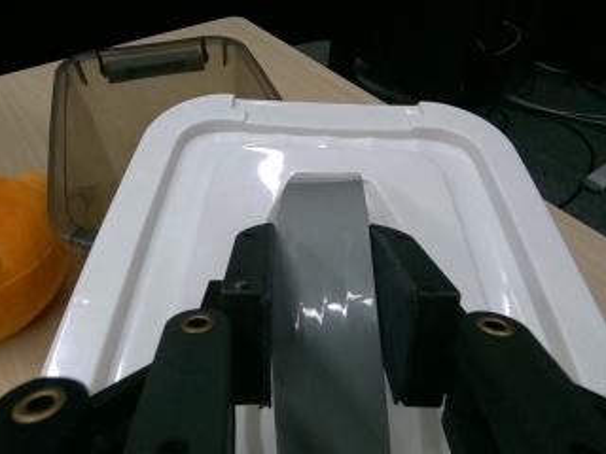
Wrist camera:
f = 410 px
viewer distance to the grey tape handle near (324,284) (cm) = 9
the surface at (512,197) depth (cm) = 18
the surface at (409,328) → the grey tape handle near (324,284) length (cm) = 2
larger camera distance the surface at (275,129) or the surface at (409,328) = surface at (275,129)
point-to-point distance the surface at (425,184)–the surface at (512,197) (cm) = 4
